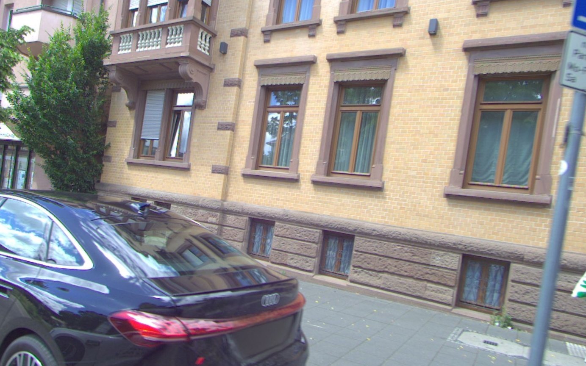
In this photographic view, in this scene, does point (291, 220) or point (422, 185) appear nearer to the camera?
point (422, 185)

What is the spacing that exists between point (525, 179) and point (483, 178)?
64cm

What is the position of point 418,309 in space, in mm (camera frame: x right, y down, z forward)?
(2243, 2198, 7657)

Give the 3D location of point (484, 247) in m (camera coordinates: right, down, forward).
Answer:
(3.28, 1.09, 7.51)

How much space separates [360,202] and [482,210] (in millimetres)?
2223

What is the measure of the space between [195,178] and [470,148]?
6483mm

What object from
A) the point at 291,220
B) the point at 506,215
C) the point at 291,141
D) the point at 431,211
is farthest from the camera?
the point at 291,141

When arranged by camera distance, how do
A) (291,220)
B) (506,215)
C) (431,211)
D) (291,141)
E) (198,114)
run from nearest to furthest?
(506,215), (431,211), (291,220), (291,141), (198,114)

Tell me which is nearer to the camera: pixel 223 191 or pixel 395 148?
pixel 395 148

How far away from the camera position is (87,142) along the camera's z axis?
12.6 metres

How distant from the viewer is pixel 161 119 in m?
12.1

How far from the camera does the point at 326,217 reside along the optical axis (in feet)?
29.8

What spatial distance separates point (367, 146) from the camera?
9.35 metres

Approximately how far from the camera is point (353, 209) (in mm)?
8882

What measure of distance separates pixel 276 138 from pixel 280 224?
2.19 m

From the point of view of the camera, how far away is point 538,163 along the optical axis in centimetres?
754

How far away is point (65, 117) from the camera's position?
483 inches

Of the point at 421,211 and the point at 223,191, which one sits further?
the point at 223,191

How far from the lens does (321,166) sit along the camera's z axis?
931 centimetres

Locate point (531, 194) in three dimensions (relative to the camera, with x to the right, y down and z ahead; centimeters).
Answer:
(401, 20, 754)

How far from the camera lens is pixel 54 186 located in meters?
13.3

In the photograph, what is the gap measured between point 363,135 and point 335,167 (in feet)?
2.94

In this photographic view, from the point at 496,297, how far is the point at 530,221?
140cm
